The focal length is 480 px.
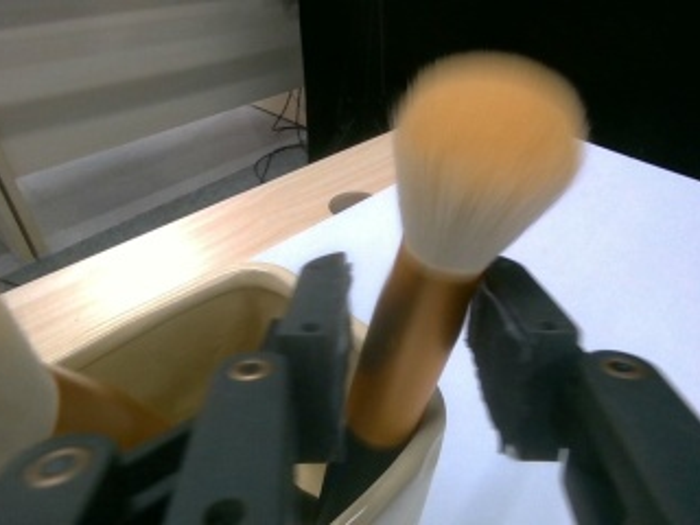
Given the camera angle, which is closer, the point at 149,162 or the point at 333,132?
the point at 333,132

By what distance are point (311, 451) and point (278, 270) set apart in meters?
0.072

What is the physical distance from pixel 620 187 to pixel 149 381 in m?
0.423

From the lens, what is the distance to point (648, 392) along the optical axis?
6.1 cm

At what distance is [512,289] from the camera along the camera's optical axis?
0.084 meters

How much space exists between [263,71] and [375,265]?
144.8 centimetres

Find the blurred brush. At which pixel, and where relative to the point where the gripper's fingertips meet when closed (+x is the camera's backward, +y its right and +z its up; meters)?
(491, 154), offset (0.039, 0.009, 0.025)

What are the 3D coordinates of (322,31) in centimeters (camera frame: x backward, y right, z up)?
(-120.7, -6.9, 58.7)

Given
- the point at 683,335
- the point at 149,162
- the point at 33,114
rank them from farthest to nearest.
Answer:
1. the point at 149,162
2. the point at 33,114
3. the point at 683,335

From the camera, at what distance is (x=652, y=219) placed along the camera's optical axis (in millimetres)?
377

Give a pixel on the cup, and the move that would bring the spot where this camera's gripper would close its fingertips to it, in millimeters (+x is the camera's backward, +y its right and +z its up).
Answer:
(173, 318), offset (-21, -62, -8)

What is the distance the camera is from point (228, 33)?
1420 millimetres

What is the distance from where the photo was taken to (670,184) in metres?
0.426

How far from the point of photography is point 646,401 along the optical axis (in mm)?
60

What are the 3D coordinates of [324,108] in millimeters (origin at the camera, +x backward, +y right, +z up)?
(-1352, -71, 438)

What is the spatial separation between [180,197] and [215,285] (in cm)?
158.0

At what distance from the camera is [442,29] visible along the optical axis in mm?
1121

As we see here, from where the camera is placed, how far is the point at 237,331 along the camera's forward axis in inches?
5.95

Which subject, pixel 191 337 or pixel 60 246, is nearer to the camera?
pixel 191 337
